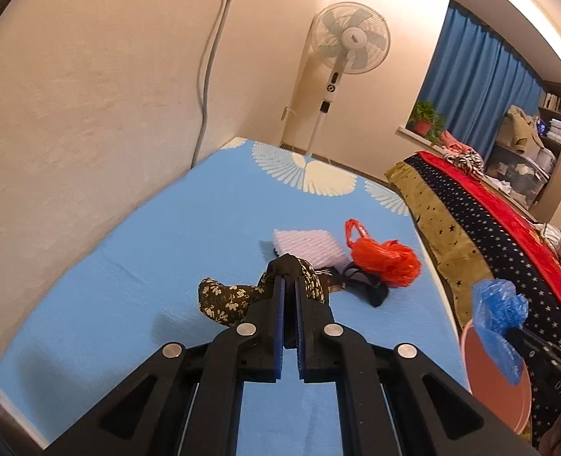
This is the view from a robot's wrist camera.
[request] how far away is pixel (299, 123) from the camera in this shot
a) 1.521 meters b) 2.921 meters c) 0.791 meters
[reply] a
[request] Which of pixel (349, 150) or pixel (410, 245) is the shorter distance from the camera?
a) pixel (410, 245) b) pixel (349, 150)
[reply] a
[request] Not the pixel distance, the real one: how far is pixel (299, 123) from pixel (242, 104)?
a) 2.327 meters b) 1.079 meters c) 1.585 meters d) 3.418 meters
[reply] b
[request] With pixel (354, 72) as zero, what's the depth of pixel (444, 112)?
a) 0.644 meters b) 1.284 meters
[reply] a
